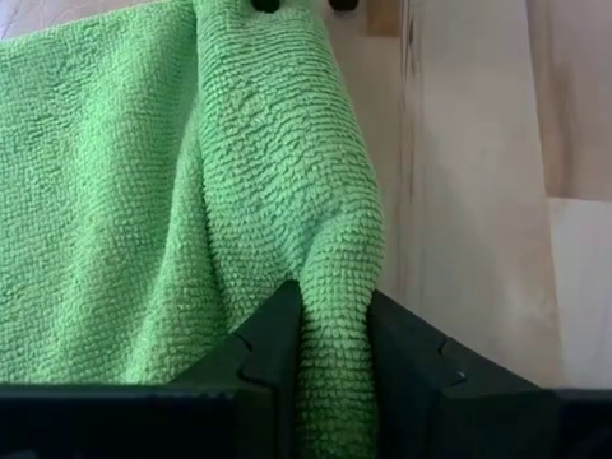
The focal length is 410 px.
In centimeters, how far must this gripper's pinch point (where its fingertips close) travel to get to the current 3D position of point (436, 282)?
3.2

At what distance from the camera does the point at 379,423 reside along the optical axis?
0.269ft

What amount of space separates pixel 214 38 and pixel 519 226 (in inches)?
4.25

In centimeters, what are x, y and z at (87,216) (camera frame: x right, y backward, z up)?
(-6.8, -12.7, 0.4)

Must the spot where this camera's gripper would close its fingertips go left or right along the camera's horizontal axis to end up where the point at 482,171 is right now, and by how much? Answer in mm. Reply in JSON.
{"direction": "right", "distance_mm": 48}

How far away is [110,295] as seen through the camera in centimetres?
11.7

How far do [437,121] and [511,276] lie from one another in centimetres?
5.4

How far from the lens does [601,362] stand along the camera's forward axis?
0.11 m

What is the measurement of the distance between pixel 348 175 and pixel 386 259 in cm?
3.0

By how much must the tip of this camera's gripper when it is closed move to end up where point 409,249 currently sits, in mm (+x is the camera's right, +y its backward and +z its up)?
(23, -13, 14)

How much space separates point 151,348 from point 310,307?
45 millimetres

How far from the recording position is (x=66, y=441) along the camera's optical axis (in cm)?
3.6

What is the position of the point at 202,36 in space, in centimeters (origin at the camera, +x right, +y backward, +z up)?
(-3.3, -12.9, 6.1)

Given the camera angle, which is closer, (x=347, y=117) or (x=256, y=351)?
(x=256, y=351)

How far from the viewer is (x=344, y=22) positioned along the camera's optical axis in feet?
0.49

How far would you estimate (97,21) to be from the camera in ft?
0.48

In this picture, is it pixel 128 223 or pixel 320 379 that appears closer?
pixel 320 379

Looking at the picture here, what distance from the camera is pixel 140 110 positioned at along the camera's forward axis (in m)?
0.13

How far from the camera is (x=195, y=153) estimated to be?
0.13m

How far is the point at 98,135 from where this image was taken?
0.13 m

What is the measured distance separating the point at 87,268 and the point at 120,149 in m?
0.04

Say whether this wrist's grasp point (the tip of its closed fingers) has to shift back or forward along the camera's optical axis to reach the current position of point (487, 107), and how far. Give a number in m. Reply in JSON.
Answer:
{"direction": "forward", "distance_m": 0.027}

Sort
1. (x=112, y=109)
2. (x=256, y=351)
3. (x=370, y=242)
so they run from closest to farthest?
1. (x=256, y=351)
2. (x=370, y=242)
3. (x=112, y=109)

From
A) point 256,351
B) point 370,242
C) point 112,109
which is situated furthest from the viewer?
point 112,109

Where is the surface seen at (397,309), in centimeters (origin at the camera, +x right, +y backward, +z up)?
(1.9, -8.9, -1.7)

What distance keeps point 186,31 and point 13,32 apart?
7.0 cm

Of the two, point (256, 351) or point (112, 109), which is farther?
point (112, 109)
